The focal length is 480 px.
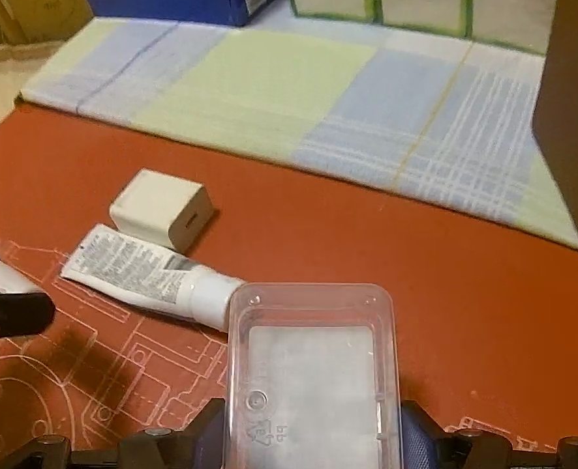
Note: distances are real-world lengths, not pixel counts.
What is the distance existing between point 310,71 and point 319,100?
41mm

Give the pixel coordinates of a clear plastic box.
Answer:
[314, 410]

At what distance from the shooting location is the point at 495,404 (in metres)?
0.203

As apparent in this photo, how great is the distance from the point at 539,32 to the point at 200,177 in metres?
0.292

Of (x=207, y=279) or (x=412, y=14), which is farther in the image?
(x=412, y=14)

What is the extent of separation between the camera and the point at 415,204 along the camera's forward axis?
283 millimetres

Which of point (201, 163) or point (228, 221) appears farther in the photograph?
point (201, 163)

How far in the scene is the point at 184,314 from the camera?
240 millimetres

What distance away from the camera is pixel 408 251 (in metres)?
0.263

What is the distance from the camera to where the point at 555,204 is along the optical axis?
262 mm

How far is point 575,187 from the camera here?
0.805 feet

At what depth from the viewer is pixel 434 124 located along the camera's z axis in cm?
31.7

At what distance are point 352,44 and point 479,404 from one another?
30.6cm

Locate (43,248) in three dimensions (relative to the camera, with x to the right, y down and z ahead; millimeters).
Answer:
(-172, 6, 312)

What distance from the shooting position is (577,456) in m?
0.071

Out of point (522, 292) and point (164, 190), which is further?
point (164, 190)

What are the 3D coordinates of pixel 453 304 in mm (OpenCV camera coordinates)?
(84, 35, 239)

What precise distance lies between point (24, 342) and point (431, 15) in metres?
0.393
